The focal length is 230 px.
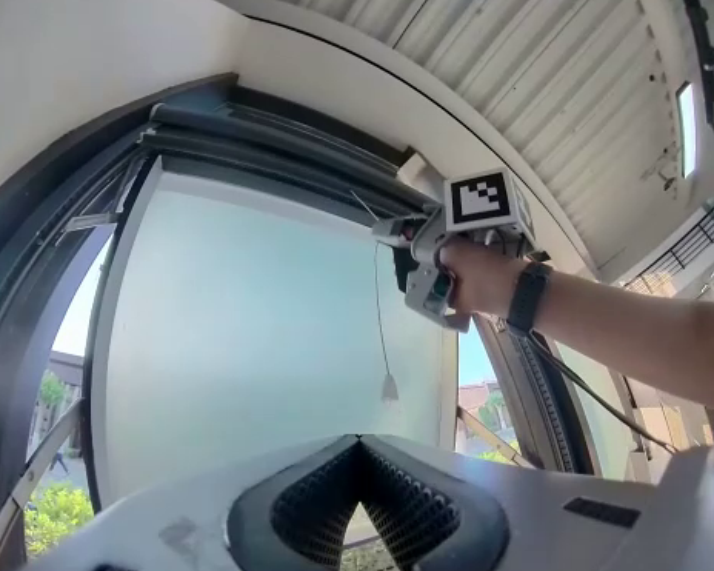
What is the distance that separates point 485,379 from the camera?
0.535 meters

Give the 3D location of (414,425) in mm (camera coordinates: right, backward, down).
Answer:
(147, -506, 346)

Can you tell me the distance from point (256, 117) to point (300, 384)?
1.066 m

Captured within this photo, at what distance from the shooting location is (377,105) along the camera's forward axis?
994 millimetres

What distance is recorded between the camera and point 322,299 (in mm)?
493

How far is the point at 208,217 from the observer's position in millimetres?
423

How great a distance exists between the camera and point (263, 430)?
13.89 inches

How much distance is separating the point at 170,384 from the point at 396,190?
0.612 metres

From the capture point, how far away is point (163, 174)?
39.5 cm

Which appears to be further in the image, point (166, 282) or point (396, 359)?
point (396, 359)

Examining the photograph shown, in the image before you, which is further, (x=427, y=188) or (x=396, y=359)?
(x=427, y=188)

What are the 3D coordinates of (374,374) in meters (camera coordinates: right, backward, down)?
(0.041, -0.498, 0.201)

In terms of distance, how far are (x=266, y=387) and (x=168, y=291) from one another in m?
0.251

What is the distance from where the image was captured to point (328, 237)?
547 millimetres

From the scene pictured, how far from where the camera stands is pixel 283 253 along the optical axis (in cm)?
48.1

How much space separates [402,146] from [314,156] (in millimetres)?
912

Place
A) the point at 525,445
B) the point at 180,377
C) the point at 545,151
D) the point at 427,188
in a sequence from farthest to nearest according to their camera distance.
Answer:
the point at 545,151 → the point at 427,188 → the point at 525,445 → the point at 180,377

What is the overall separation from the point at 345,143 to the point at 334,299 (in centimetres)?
89.5

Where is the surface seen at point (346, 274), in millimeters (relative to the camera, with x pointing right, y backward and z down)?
(-23, -542, -25)

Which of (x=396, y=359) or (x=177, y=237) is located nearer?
(x=177, y=237)

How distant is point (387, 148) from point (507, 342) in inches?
43.26

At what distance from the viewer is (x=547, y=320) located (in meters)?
0.170

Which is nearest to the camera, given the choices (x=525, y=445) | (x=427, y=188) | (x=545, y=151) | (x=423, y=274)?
(x=423, y=274)
